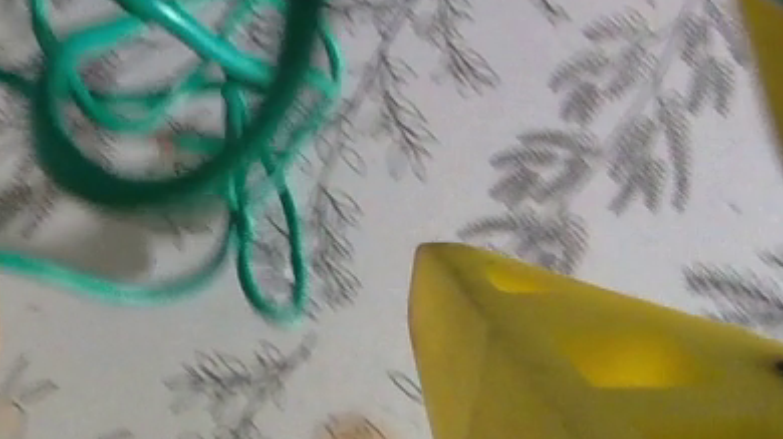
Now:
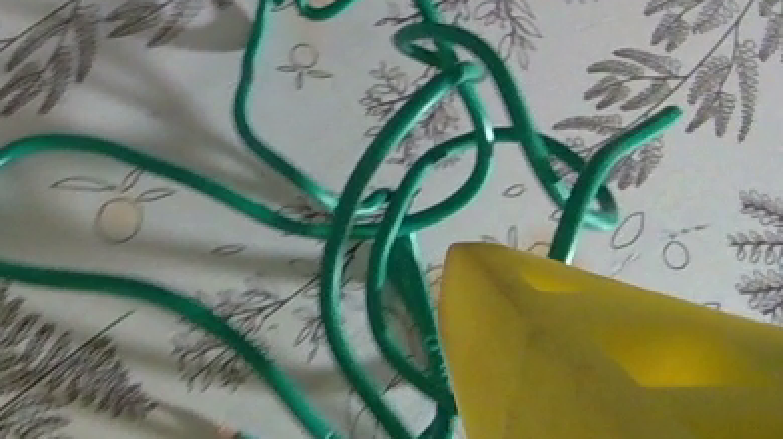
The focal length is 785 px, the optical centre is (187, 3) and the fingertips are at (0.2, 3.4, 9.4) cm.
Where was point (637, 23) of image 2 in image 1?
[542, 100]
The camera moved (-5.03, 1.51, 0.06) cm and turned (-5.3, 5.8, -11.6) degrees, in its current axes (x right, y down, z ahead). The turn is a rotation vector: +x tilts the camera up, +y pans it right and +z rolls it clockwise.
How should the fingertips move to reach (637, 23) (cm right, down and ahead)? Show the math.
Same point in image 1: (542, 100)
Lens distortion: small
With the camera's turn undone = (542, 100) rotated by (5.3, -5.8, 11.6) degrees = (430, 83)
Disparity in x = 430 − 637 = -207 px
Pixels from centre = 430 − 187 = 243 px
Depth = (focal length × move right − pixels from centre × move ahead) ÷ disparity = (785 × (-5.03) − 243 × 0.06) ÷ (-207) = (-3948.55 − 14.58) ÷ (-207) = -3963.13 ÷ (-207) = 19.1 cm
Right of the camera ≈ 11.1 cm
Down from the camera ≈ 0.5 cm
From the fingertips = (right, down, depth) − fingertips = (11.1, 0.5, 19.1) − (0.2, 3.4, 9.4) = (10.9, -2.9, 9.7) cm
Is that point where the fingertips would close? no
